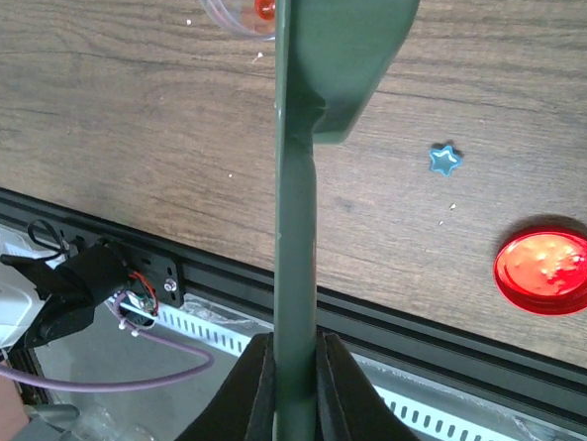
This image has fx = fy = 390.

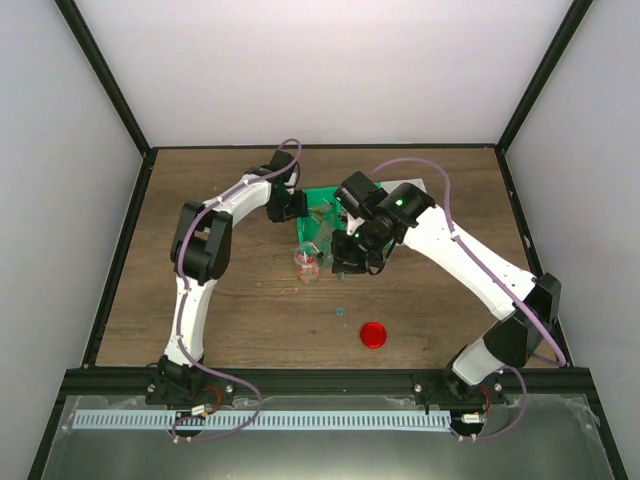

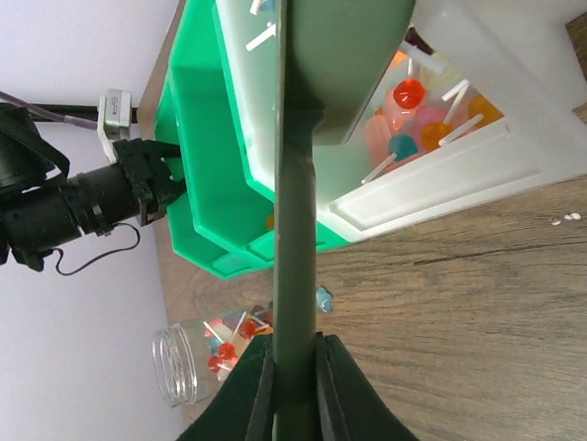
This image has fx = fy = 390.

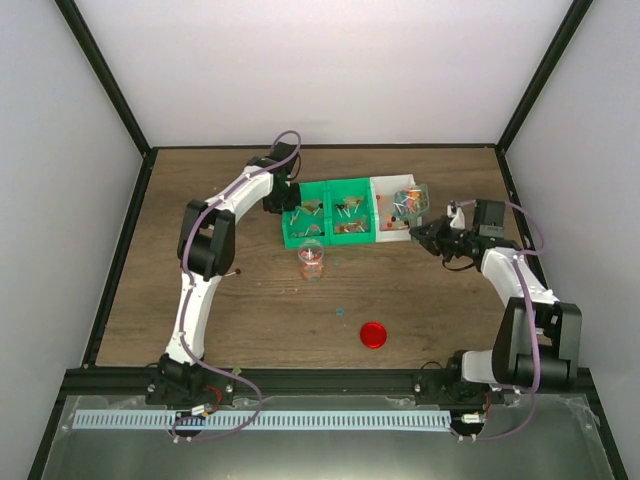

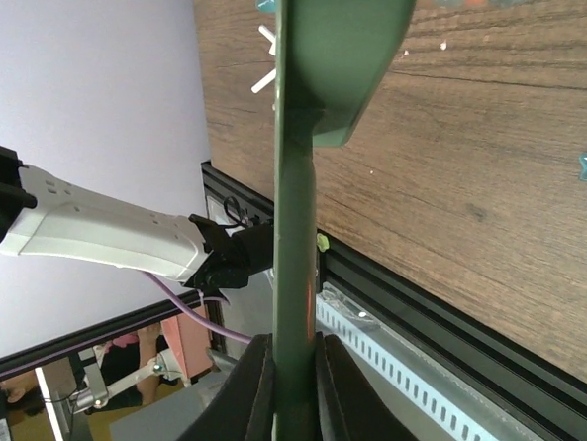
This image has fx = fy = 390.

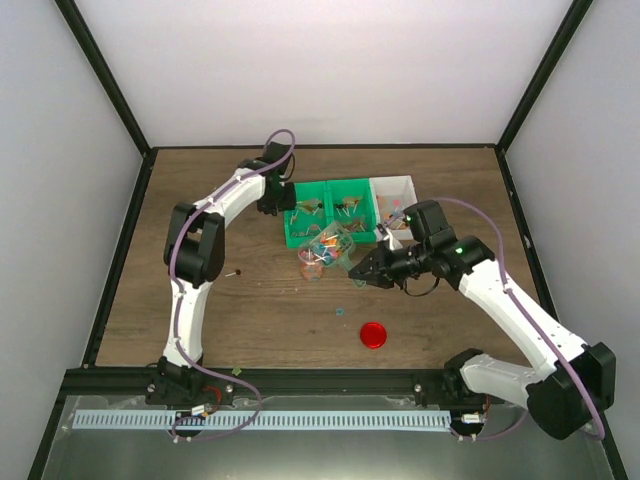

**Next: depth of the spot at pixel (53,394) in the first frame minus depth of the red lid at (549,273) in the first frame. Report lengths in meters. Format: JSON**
{"estimate_m": 0.512}

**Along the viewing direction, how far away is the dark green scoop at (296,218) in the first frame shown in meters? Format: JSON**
{"estimate_m": 0.085}

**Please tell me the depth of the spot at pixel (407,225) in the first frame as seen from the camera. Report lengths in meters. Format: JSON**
{"estimate_m": 0.299}

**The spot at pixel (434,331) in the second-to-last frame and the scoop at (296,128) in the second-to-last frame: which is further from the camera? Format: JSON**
{"estimate": "spot at pixel (434,331) in the second-to-last frame"}

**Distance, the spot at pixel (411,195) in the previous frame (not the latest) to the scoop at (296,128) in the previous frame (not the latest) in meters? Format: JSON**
{"estimate_m": 0.260}

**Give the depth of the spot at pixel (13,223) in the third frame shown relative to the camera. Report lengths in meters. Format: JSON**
{"estimate_m": 0.327}

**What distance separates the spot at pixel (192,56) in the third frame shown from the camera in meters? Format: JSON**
{"estimate_m": 0.307}

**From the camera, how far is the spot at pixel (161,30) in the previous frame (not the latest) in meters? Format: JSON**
{"estimate_m": 0.646}

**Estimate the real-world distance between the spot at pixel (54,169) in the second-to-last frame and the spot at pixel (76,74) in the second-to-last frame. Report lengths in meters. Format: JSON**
{"estimate_m": 0.159}

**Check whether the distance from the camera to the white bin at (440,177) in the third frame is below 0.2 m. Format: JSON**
{"estimate": true}

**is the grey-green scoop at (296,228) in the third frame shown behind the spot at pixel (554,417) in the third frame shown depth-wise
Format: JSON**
{"estimate": false}

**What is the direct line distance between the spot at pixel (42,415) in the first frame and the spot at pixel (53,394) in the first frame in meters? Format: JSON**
{"estimate_m": 0.057}

